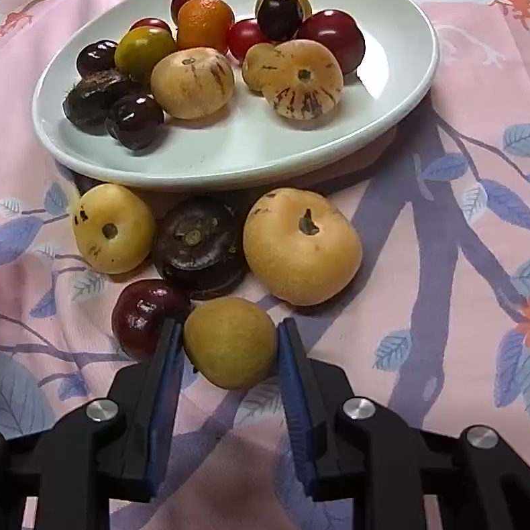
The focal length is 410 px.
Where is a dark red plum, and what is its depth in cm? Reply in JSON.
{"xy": [147, 316], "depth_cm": 14.8}
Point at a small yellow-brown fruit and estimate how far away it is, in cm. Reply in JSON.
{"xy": [229, 341], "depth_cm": 11.1}
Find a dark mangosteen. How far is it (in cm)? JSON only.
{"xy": [201, 247], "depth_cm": 16.2}
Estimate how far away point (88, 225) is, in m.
0.166
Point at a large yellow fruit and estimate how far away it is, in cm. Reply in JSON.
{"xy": [302, 246], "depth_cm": 14.4}
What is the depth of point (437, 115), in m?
0.207
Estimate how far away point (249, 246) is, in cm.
15.1
